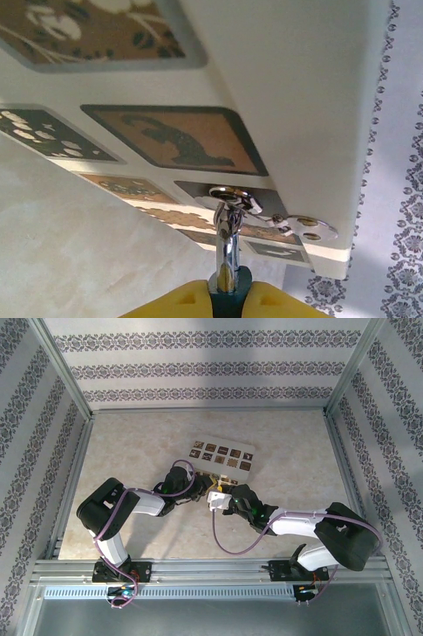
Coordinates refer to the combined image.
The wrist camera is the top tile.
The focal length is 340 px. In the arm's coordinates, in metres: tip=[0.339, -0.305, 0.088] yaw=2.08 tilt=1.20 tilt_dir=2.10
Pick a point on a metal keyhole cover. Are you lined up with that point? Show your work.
Metal keyhole cover: pixel (304, 224)
Spot straight below the gripper: (37, 244)
Error right in the image ≈ 0.017 m
Error up in the image ≈ 0.019 m
Image right, in the arm's axes = (cos(yaw), sin(yaw)) = (cos(2.08), sin(2.08)) = (-0.487, 0.873)
Image up, in the arm's axes = (-sin(yaw), cos(yaw)) = (-0.873, -0.487)
Move = error right × image right + error up × image up = 0.017 × (-0.487, 0.873) + 0.019 × (-0.873, -0.487) = (-0.025, 0.006) m
Goal = tip + move = (0.339, -0.305) + (-0.025, 0.006) = (0.314, -0.299) m
Distance to move = √((-0.025)² + 0.006²) = 0.026 m
Lined up (within 0.02 m)? 0.026 ≥ 0.02, so no
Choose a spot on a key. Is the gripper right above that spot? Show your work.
Key: pixel (227, 257)
Spot straight below the gripper: (37, 244)
Error right in the image ≈ 0.000 m
Error up in the image ≈ 0.016 m, after correcting for the viewing angle (in raw pixels, the point is below the landing spot)
Image right, in the arm's axes = (cos(yaw), sin(yaw)) = (cos(2.08), sin(2.08)) = (-0.487, 0.873)
Image up, in the arm's axes = (-sin(yaw), cos(yaw)) = (-0.873, -0.487)
Move = error right × image right + error up × image up = 0.000 × (-0.487, 0.873) + 0.016 × (-0.873, -0.487) = (-0.014, -0.008) m
Goal = tip + move = (0.339, -0.305) + (-0.014, -0.008) = (0.325, -0.313) m
Distance to move = √((-0.014)² + (-0.008)²) = 0.016 m
Lined up (within 0.02 m)? 0.016 < 0.02, so yes
